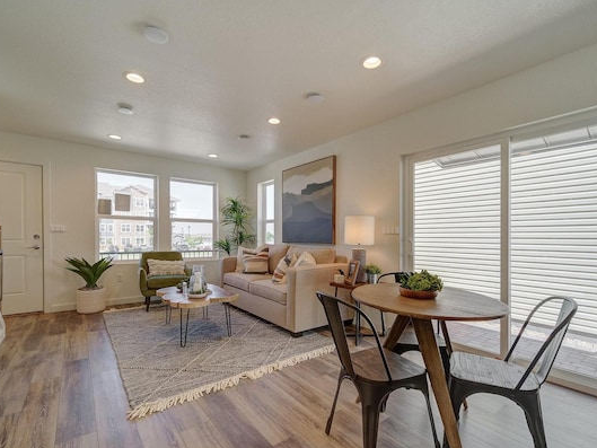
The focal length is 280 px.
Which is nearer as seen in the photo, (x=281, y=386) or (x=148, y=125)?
(x=281, y=386)

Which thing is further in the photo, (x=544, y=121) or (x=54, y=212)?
(x=54, y=212)

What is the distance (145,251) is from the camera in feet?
16.0

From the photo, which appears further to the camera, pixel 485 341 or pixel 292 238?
pixel 292 238

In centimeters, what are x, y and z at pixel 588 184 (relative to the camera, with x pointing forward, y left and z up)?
(205, -213, 28)

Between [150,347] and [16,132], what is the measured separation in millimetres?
3541

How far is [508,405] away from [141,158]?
5.51 metres

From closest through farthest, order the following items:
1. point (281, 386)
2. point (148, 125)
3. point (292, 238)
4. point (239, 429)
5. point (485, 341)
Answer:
point (239, 429), point (281, 386), point (485, 341), point (148, 125), point (292, 238)

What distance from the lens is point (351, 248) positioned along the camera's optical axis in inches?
148

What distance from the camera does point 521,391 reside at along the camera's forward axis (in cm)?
120

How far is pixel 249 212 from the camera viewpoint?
5.76 meters

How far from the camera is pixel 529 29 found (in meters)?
1.85

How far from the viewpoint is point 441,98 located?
109 inches

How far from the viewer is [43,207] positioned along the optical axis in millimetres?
4036

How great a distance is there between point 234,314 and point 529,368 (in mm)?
3333

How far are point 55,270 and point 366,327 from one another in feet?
14.5

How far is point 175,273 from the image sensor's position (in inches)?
169

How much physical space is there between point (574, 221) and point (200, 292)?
332 cm

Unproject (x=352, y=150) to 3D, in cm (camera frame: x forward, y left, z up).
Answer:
(373, -71, 95)

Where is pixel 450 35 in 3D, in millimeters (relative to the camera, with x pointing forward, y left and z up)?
(1899, -1009, 1242)

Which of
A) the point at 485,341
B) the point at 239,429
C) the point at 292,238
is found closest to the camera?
the point at 239,429

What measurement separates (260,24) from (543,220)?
2.56m

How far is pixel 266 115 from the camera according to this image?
319 cm
